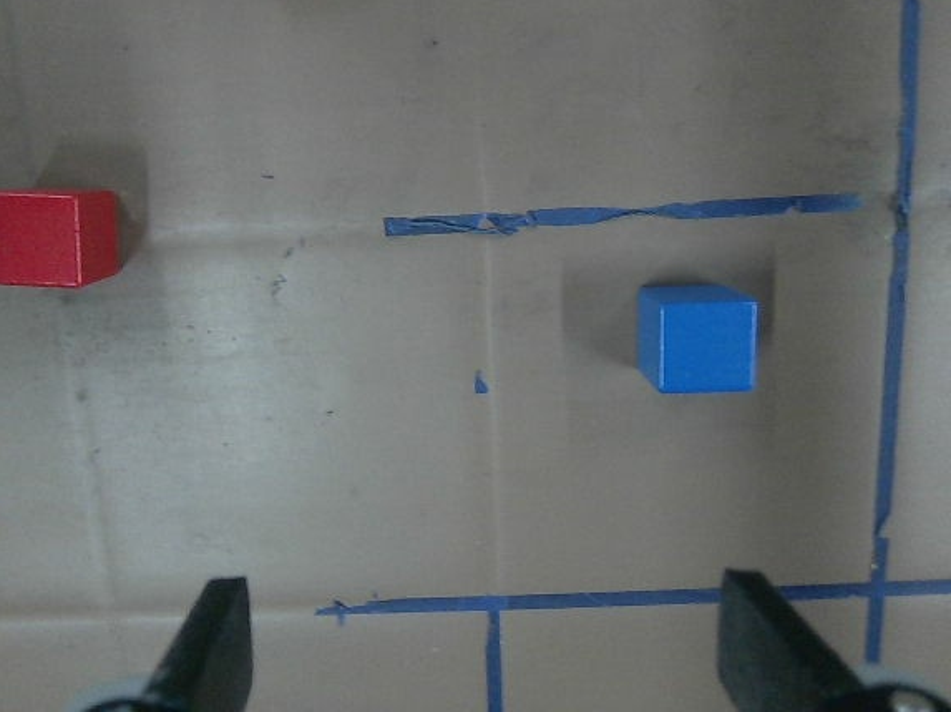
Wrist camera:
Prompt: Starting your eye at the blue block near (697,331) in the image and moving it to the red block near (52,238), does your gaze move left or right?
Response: left

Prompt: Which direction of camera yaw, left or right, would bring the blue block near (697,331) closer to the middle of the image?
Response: right

